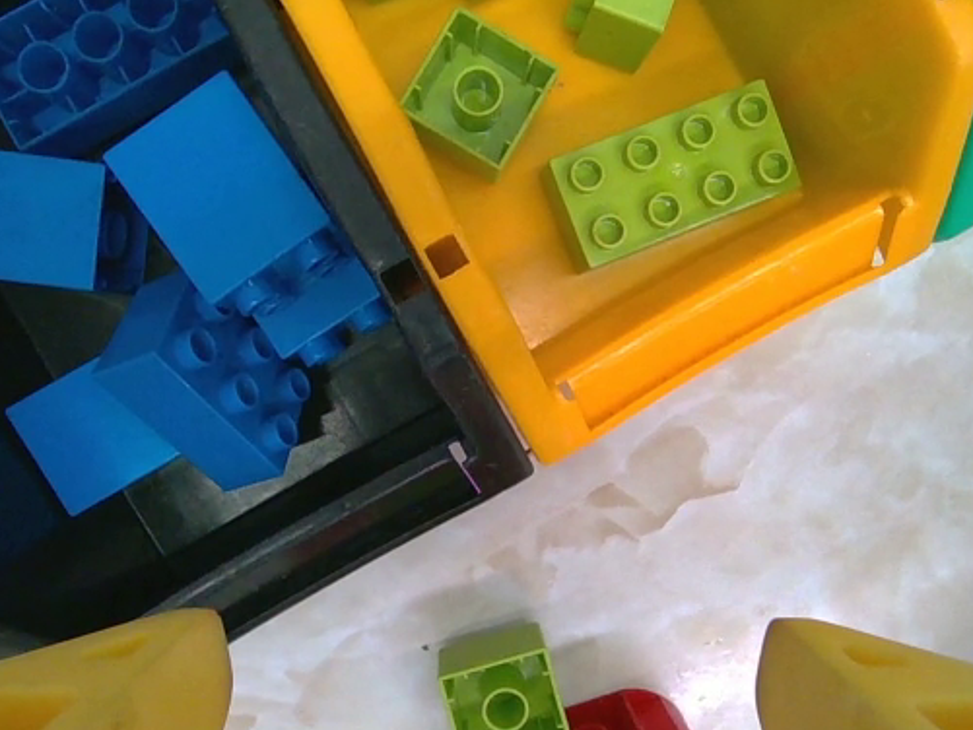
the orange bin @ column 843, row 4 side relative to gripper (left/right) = right
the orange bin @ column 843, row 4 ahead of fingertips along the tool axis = 11.9 centimetres
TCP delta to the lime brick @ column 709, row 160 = right: 5.8 centimetres, up: 3.4 centimetres and forward: 14.2 centimetres
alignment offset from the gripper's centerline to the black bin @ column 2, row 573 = left: 10.5 centimetres and down: 3.7 centimetres
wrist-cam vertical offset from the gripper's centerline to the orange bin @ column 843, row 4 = up: 7.2 centimetres
